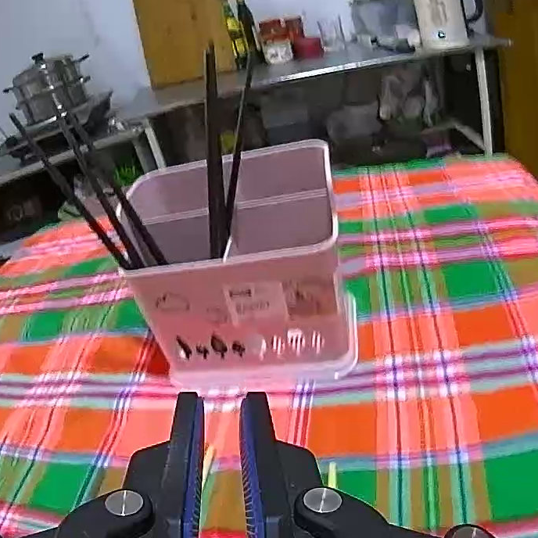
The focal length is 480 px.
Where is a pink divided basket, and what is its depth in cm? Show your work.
Location: (261, 314)
Edge pixels: (131, 291), (337, 256)
Size in the image = √((337 − 131)² + (291 − 256)²) = 209 px
Physical size ≈ 13.9 cm
Depth = focal length × physical size ÷ size in the image = 480 × 13.9 ÷ 209 = 31.9 cm
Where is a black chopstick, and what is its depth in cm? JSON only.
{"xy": [231, 194], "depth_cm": 31.8}
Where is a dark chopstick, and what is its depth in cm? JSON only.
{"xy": [140, 230], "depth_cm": 34.2}
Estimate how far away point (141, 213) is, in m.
0.364
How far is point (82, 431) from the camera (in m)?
0.359
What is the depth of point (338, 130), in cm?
159.2
